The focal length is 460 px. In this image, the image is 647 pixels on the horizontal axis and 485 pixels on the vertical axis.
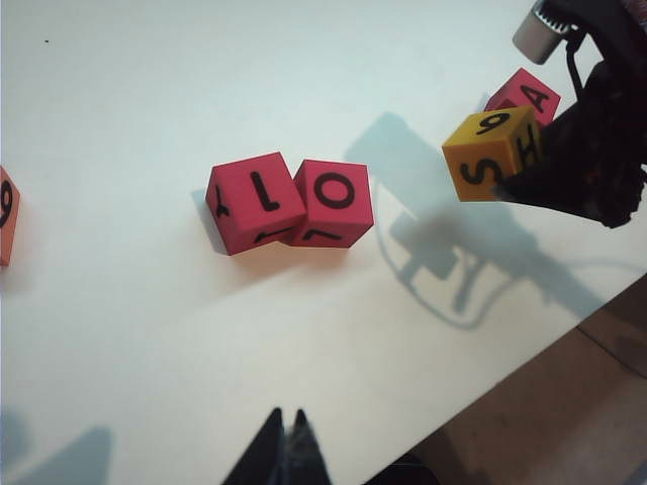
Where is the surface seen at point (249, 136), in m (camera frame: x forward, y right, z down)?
(0.384, -0.069, -0.089)

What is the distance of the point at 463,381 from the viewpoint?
36.9 centimetres

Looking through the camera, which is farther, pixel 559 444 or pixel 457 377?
pixel 559 444

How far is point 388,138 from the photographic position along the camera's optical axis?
0.43 m

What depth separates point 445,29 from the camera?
0.51m

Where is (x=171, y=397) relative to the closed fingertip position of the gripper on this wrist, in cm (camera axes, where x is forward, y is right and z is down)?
(20.3, -9.4, 6.1)

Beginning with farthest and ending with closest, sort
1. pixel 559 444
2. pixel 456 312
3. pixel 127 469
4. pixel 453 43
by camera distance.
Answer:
1. pixel 559 444
2. pixel 453 43
3. pixel 456 312
4. pixel 127 469

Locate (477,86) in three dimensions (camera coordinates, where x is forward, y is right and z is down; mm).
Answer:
(498, 157, -170)

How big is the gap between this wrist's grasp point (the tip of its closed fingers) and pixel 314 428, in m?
0.24

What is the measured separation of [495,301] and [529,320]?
36 mm

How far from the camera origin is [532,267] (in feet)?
1.43

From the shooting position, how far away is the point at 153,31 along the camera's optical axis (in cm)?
38.9

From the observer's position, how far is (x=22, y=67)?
0.34 meters

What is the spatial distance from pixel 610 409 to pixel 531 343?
118.8 cm

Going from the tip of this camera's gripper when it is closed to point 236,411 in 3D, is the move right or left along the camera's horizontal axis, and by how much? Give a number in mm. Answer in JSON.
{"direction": "left", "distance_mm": 55}

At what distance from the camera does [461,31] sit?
521mm

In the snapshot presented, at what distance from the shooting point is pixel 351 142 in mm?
417

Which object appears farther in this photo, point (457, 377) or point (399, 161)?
point (399, 161)

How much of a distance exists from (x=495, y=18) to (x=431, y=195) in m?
0.28

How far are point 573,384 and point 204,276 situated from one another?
1317 millimetres

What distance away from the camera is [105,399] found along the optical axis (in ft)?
0.94

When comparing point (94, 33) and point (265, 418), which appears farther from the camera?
point (94, 33)

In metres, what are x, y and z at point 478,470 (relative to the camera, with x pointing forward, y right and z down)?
(1.134, 0.360, 0.557)

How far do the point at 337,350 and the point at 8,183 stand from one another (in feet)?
0.79

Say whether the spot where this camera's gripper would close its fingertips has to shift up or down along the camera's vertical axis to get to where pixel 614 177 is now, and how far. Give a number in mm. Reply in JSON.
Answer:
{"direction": "up", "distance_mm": 74}

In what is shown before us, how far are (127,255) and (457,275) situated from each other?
26.7cm

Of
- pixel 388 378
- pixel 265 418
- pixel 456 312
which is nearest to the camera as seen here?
pixel 265 418
